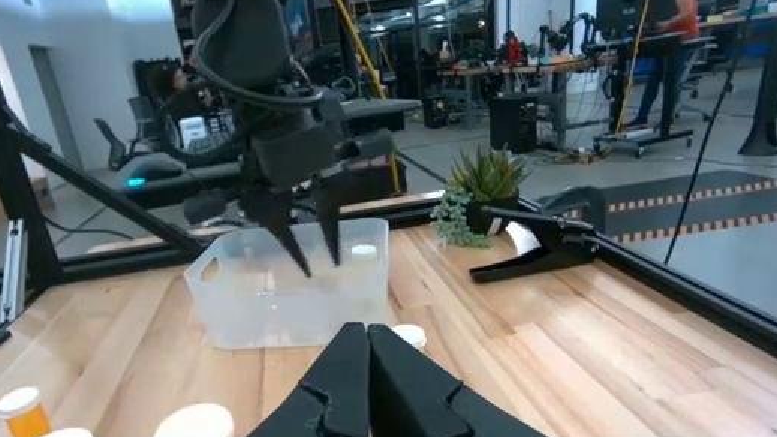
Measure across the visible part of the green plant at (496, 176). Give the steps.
Real size ~ 9.4 cm
Opposite edges: (452, 171), (523, 179)
Size in pixels = sqrt((523 - 452)**2 + (179 - 171)**2) = 71 px
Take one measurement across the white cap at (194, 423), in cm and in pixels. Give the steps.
Real size ~ 4.3 cm
Opposite edges: (160, 423), (232, 423)
Size in pixels = 232 - 160 = 72 px
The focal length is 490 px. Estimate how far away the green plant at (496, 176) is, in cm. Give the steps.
Distance = focal length * real size / size in pixels = 490 * 9.4 / 71 = 64.9 cm
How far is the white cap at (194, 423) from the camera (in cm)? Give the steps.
Distance = focal length * real size / size in pixels = 490 * 4.3 / 72 = 29.3 cm
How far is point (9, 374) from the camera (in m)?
0.495
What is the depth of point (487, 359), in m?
0.411
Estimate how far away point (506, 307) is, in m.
0.489
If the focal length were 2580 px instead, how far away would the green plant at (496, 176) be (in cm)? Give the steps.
Distance = focal length * real size / size in pixels = 2580 * 9.4 / 71 = 341.6 cm
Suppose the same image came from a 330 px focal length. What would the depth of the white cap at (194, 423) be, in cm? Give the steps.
Distance = focal length * real size / size in pixels = 330 * 4.3 / 72 = 19.7 cm
